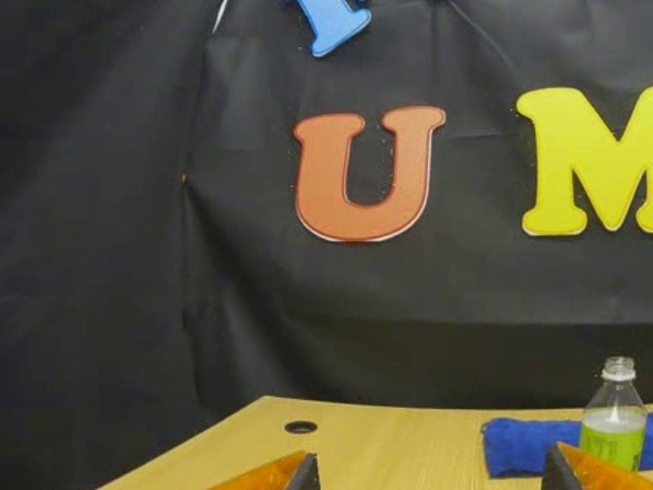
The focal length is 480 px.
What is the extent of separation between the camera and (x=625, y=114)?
0.60 metres

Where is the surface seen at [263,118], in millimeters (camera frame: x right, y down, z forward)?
(-129, -277, 885)

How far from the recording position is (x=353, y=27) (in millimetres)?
858

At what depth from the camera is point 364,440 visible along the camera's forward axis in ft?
1.95

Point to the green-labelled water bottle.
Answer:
[616,434]

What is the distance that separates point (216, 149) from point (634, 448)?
33.74 inches

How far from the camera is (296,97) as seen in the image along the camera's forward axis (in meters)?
0.88

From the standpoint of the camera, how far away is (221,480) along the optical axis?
0.48 m

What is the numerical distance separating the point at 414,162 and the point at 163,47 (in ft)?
1.93

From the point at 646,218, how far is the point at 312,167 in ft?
1.87

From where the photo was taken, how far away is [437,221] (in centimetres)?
72.9

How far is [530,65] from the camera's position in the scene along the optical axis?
0.68 metres

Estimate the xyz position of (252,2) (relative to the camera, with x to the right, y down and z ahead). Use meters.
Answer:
(-0.206, -0.645, 0.975)

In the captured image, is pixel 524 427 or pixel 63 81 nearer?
pixel 524 427

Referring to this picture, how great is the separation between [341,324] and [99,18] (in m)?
0.81

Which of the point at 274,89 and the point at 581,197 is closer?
the point at 581,197

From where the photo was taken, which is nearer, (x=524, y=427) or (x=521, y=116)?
(x=524, y=427)

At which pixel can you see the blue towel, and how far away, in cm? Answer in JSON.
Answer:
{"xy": [516, 446], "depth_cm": 49.8}

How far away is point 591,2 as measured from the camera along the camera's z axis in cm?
63.3
